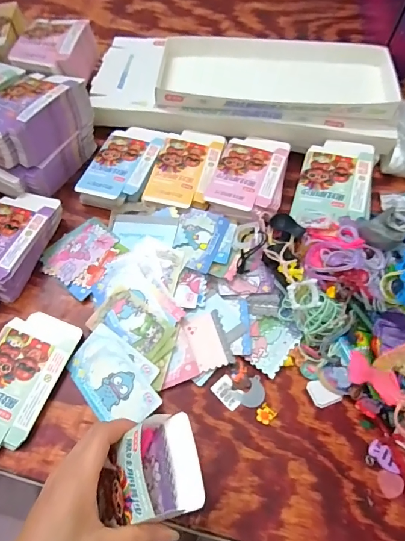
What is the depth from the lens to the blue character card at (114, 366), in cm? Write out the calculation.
Edge pixels: (78, 348), (154, 410)
Real size across the line of sight ≈ 10.6 cm
Size in the image = √((154 − 78)² + (410 − 348)²) = 98 px
Focal length ≈ 380 px
Depth = focal length × real size / size in the image = 380 × 10.6 / 98 = 41.1 cm
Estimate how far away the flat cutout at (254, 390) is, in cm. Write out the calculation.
Edge pixels: (249, 378), (260, 405)
Real size across the line of sight ≈ 3.0 cm
Size in the image = √((260 − 249)² + (405 − 378)²) = 29 px
Depth = focal length × real size / size in the image = 380 × 3.0 / 29 = 39.3 cm
